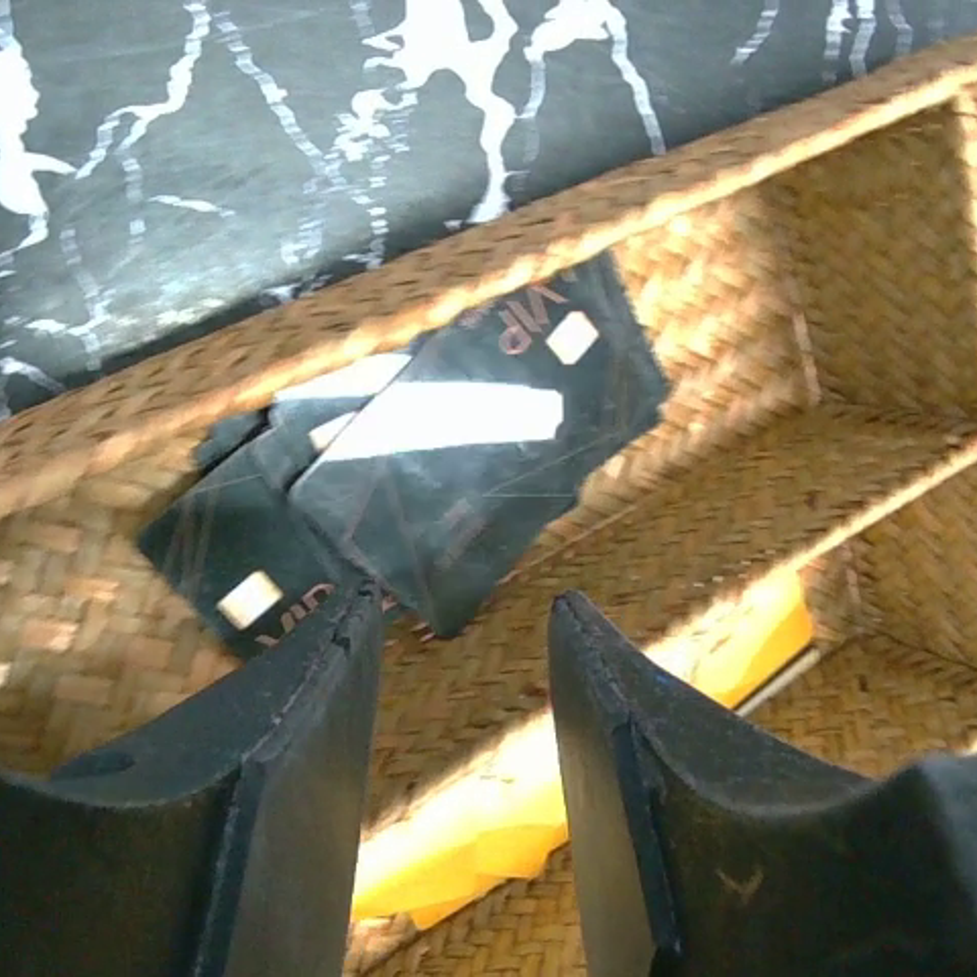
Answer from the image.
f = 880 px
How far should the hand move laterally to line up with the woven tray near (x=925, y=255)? 0.113 meters to the right
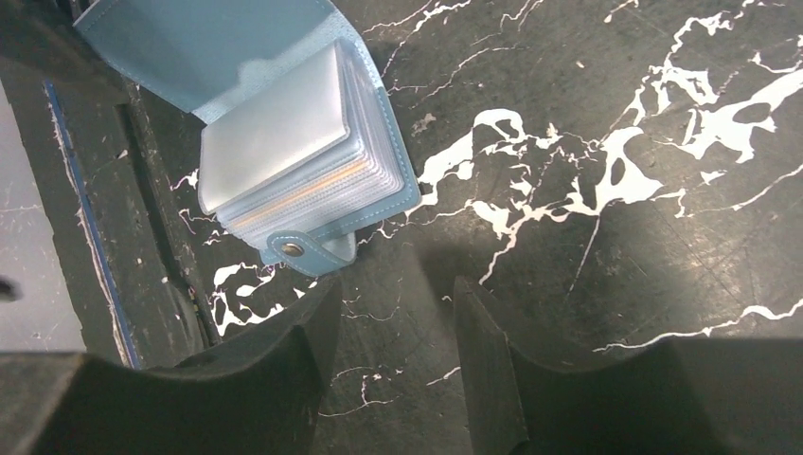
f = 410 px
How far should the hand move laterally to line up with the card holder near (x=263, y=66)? 0.062 meters to the left
